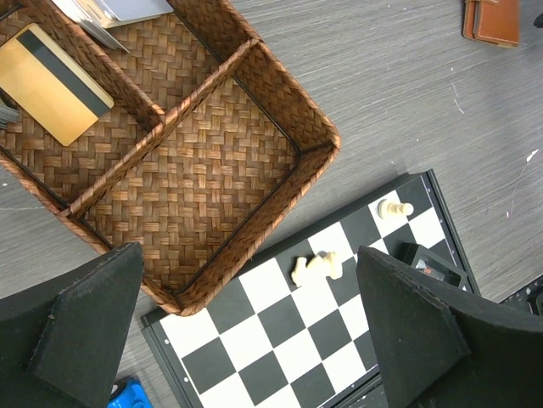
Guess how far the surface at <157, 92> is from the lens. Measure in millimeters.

321 millimeters.

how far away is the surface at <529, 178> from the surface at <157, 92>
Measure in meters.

0.474 meters.

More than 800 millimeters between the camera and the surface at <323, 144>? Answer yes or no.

No.

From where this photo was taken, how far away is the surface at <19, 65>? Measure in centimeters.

27.7 centimeters.

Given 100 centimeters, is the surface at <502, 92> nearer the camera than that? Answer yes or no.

Yes.

